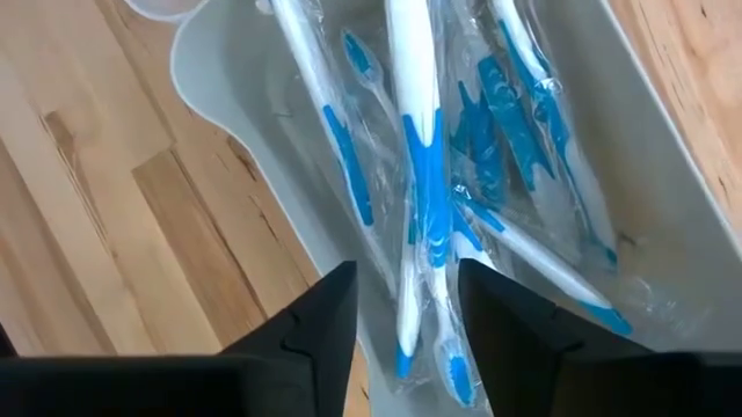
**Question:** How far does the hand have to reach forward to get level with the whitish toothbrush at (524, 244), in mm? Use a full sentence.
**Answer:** The along-axis distance from the fingertips to the whitish toothbrush at (524, 244) works out to 44 millimetres.

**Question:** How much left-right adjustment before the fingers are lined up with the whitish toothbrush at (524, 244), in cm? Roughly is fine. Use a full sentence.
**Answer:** The left/right gap between the gripper fingers and the whitish toothbrush at (524, 244) measures 5 centimetres to the right.

